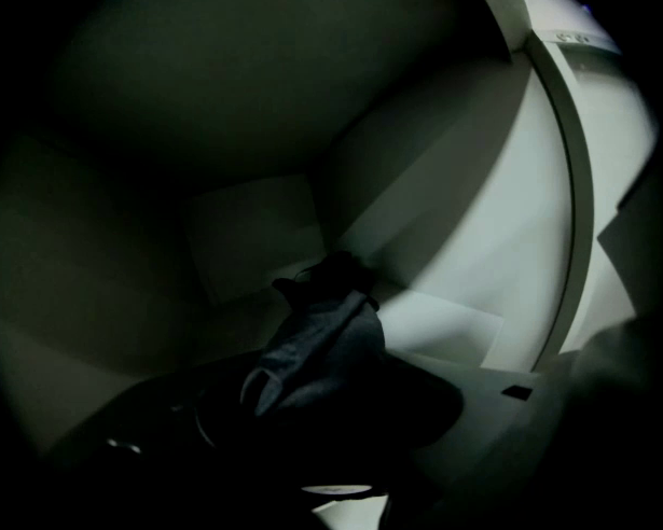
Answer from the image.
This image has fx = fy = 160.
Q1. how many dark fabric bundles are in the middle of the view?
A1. just one

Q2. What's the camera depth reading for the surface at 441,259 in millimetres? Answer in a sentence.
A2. The camera is 148mm from the surface at 441,259.

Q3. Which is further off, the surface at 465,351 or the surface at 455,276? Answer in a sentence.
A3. The surface at 455,276 is farther.

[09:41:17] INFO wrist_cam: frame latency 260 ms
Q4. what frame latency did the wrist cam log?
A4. the wrist cam logged a frame latency of 260 ms.

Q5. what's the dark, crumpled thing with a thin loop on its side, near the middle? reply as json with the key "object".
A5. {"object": "dark folded fabric item"}

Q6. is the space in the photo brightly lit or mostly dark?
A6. it's mostly dark, with some light coming in on the right.

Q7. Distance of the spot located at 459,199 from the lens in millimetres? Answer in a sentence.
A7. That's 114mm.

